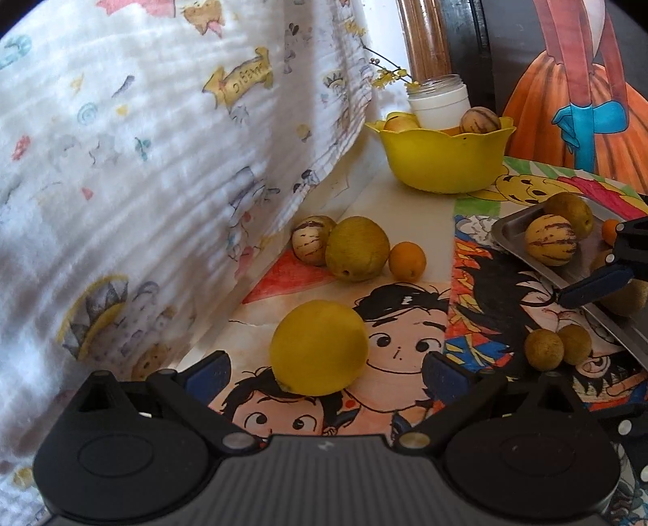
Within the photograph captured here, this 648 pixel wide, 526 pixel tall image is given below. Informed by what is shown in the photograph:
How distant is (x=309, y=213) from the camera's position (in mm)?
311

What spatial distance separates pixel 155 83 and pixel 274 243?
175mm

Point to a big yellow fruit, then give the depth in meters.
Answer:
(320, 348), 0.156 meters

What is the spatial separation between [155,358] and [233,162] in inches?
4.12

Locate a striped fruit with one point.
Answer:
(310, 245)

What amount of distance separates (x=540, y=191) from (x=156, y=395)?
0.502 m

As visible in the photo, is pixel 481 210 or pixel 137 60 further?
pixel 481 210

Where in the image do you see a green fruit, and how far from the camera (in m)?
[356, 249], 0.236 m

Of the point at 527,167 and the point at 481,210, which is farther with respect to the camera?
the point at 527,167

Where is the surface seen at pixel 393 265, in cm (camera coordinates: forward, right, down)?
(24.3, 5.5, -1.3)

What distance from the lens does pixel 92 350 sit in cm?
8.1

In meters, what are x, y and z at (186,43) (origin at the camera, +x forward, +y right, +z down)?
(0.090, -0.061, -0.105)

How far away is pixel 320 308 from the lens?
0.169 m

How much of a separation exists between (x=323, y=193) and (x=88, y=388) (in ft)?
1.008

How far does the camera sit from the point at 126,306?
0.096m

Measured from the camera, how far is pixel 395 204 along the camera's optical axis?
37.7 centimetres

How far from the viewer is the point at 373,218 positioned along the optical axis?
35.7 cm

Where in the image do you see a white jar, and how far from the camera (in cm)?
[439, 101], 30.0 cm

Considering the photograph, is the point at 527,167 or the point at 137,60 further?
the point at 527,167

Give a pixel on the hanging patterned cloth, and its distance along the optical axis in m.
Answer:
(162, 142), 0.098 m

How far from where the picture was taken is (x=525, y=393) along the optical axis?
0.078m

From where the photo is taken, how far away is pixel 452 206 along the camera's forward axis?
0.350m
